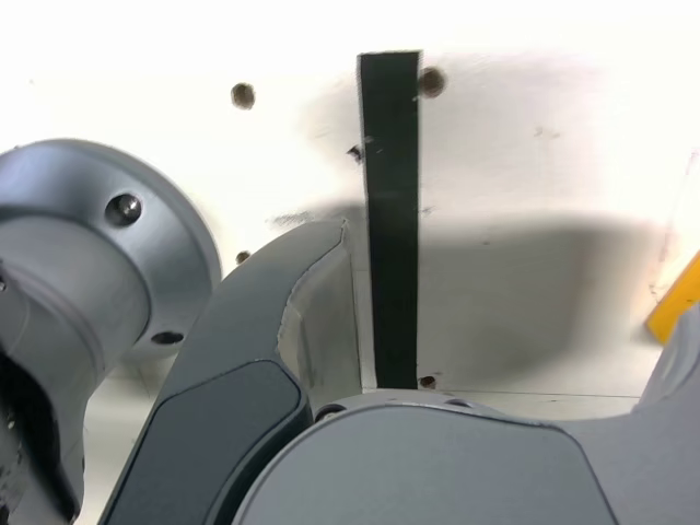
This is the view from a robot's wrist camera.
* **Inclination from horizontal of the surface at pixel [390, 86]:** 0 deg
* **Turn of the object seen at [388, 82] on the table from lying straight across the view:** 86 deg
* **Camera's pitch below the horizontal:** 59 deg
